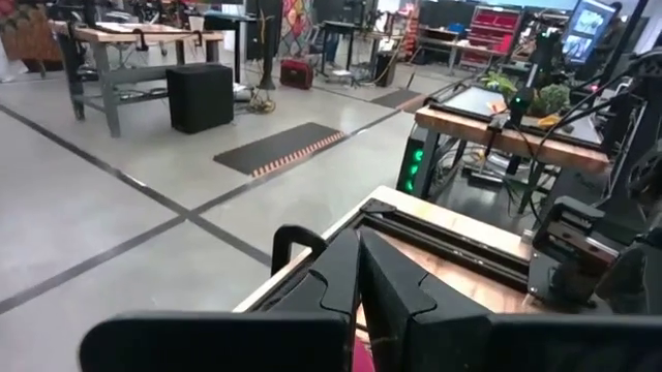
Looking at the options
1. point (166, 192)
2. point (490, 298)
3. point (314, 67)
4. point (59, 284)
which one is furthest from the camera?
point (314, 67)

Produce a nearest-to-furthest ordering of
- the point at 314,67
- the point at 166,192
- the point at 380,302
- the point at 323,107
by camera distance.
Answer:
the point at 380,302
the point at 166,192
the point at 323,107
the point at 314,67

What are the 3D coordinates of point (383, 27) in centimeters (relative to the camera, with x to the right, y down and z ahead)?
(79.7, -257.7, 532.2)

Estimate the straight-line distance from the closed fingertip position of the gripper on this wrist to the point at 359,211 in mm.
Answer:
562

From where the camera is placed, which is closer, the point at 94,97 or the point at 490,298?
the point at 490,298

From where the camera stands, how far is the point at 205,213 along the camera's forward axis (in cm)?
207.8

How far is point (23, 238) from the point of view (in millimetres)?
1724

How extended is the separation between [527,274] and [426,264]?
0.563 ft

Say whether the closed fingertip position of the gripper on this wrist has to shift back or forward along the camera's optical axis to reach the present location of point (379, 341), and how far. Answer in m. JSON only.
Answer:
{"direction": "back", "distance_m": 0.030}

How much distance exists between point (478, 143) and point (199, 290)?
55.52 inches

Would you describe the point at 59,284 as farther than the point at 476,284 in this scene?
Yes

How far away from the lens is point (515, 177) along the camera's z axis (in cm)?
241.0

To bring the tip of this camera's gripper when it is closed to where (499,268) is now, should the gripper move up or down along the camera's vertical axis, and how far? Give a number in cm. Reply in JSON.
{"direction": "down", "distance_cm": 11.7}

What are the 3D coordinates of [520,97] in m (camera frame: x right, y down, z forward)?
(0.793, -0.385, 1.406)

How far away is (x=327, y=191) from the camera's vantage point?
245.5 centimetres

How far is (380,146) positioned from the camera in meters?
3.335

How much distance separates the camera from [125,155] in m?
2.632

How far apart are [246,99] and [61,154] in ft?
6.270

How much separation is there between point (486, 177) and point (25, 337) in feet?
8.269

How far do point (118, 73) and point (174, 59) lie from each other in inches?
37.57

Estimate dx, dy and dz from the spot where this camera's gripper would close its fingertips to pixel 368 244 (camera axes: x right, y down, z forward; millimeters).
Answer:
(0, -4, -18)

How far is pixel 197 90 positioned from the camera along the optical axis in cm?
299.5

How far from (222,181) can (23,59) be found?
11.491ft

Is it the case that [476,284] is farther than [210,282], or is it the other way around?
[210,282]

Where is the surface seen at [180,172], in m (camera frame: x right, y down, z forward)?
(-1.140, -0.125, 2.493)

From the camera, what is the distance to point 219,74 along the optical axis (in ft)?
10.320

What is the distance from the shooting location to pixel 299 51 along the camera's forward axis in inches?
203.49
